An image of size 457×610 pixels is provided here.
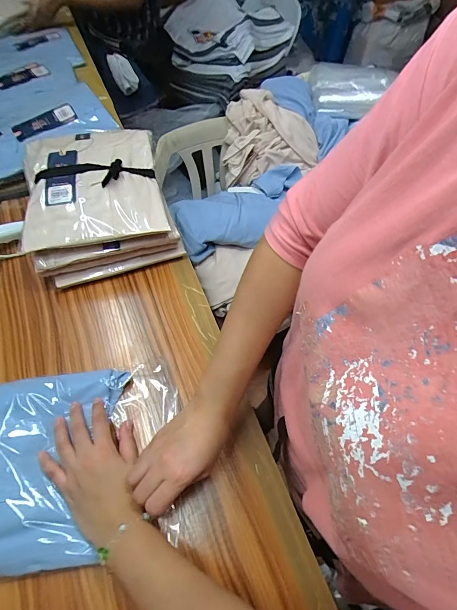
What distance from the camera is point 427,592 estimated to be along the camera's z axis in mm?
148

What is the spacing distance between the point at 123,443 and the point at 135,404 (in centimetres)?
5.3

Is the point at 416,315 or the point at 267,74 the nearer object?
the point at 416,315

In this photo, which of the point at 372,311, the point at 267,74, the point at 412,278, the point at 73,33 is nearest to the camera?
the point at 412,278

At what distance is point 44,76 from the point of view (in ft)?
2.70

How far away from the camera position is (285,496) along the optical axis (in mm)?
407

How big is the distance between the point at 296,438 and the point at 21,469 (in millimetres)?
299

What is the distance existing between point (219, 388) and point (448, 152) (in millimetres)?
284

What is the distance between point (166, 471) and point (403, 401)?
0.806 feet

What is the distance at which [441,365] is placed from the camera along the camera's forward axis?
175 millimetres

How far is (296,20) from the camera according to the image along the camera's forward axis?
163.3 cm

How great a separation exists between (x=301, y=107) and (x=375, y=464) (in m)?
1.10

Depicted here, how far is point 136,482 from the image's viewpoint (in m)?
0.35

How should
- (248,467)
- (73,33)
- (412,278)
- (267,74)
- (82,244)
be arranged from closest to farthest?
(412,278), (248,467), (82,244), (73,33), (267,74)

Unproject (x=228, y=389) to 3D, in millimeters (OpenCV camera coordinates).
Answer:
(0, 91, 367)

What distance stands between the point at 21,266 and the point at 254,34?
1463 mm

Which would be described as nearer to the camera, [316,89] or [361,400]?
[361,400]

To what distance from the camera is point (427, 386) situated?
0.18 metres

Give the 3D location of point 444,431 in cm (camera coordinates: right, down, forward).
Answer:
(9.8, 5.8, 15.5)

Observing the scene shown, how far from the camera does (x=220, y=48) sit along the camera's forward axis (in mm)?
1418

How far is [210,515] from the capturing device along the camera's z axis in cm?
38.6

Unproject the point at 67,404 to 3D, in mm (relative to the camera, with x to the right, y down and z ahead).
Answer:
(-201, 124, 427)
